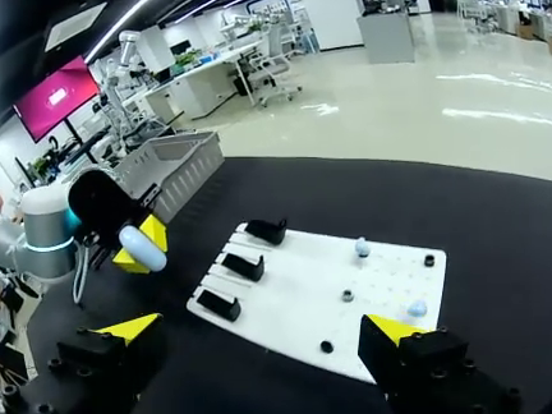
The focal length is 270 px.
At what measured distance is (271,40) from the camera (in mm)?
2982

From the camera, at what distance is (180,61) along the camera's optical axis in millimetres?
3866

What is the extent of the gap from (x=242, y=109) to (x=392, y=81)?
76.84 inches

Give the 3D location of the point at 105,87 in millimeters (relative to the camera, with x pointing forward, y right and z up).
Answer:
(2284, -1814, 1323)

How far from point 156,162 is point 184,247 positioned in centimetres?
46.3

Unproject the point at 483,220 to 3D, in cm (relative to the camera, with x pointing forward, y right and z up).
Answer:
(27.5, 26.9, -1.2)

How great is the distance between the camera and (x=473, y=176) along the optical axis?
0.333 m

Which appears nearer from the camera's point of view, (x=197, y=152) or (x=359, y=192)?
(x=359, y=192)

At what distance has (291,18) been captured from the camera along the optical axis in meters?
4.637

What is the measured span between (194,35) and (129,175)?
664.9cm

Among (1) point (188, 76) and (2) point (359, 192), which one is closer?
(2) point (359, 192)

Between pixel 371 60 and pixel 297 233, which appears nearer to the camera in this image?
pixel 297 233

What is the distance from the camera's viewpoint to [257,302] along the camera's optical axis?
304 millimetres

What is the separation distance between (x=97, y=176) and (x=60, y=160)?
254.1 centimetres

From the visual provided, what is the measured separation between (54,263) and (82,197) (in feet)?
0.658

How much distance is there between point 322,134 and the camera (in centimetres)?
218.3

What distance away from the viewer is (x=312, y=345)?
0.797 ft

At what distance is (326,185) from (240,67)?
3579 mm

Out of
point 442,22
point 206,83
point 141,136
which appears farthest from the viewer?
point 442,22

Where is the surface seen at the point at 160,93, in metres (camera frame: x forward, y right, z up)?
(4.049, -1.954, 1.966)

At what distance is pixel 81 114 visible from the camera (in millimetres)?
4118

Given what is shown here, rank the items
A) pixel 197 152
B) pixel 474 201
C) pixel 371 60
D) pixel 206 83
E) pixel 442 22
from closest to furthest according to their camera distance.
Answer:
1. pixel 474 201
2. pixel 197 152
3. pixel 371 60
4. pixel 206 83
5. pixel 442 22

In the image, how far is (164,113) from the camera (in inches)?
163.05
